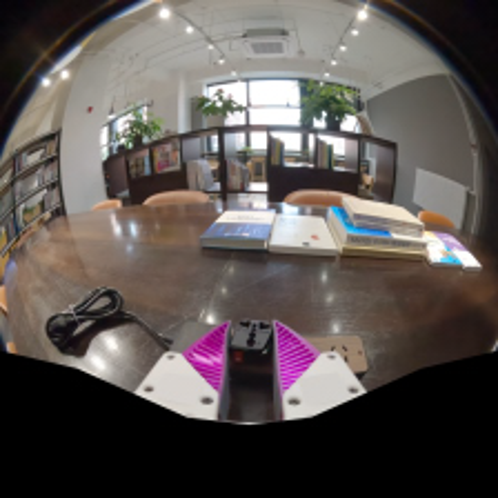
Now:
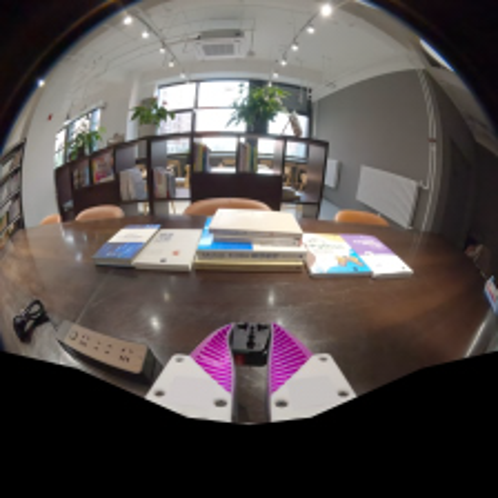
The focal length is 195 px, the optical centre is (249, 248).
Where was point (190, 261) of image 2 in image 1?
[336, 245]
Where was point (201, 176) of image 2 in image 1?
[278, 170]
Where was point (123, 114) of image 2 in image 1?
[173, 111]
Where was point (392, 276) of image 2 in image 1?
[471, 269]
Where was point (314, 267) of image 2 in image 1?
[432, 257]
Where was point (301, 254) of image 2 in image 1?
[424, 244]
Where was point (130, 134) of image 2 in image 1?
[182, 131]
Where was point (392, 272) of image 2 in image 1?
[471, 265]
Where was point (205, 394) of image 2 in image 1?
on the gripper
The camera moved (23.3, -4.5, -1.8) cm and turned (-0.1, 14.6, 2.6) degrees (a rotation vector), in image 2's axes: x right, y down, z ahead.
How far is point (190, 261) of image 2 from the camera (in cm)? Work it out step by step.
Same point in image 1: (336, 245)
Lens distortion: too large to triangulate
Estimated depth ~ 47.0 cm
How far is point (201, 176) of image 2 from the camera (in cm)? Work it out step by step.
Same point in image 1: (278, 170)
Lens distortion: too large to triangulate
Estimated depth ~ 150.5 cm
